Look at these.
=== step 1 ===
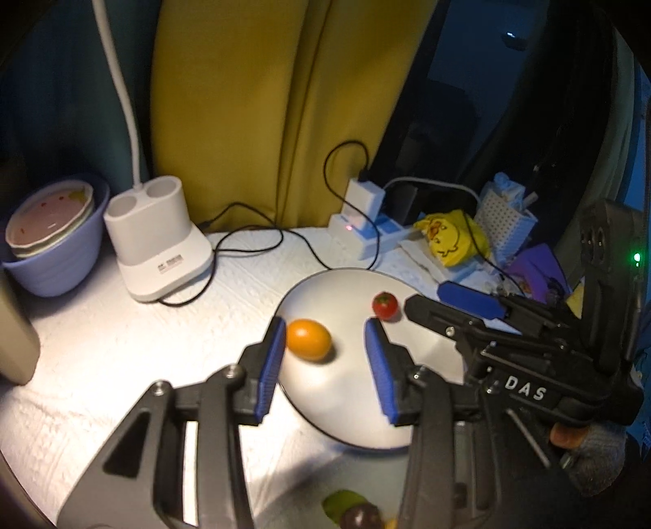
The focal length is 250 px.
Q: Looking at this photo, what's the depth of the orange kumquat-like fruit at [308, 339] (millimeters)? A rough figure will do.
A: about 171 mm
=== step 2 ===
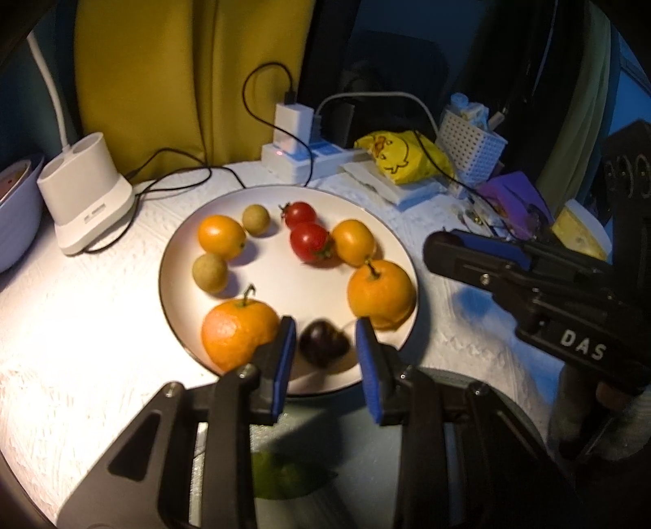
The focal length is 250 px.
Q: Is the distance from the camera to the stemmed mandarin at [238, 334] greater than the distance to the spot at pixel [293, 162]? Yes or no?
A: no
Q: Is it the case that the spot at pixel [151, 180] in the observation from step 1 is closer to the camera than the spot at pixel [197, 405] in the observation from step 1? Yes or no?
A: no
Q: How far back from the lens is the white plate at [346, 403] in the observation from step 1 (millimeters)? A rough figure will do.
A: about 168 mm
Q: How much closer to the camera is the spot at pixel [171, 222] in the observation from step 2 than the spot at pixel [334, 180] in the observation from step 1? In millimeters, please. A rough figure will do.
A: 101 mm
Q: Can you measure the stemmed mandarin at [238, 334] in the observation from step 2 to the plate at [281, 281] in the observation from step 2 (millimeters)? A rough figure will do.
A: about 73 mm
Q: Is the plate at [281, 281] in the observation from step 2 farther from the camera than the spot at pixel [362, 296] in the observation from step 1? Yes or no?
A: no
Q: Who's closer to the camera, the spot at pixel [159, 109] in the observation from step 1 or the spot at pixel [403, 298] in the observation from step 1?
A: the spot at pixel [159, 109] in the observation from step 1
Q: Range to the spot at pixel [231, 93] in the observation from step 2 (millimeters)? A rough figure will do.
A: about 210 mm
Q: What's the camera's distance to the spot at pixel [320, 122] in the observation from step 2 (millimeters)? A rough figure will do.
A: about 292 mm
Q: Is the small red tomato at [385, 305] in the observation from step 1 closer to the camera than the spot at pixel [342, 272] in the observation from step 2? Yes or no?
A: no
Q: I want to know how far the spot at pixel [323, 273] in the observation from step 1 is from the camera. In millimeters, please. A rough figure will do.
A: about 235 mm
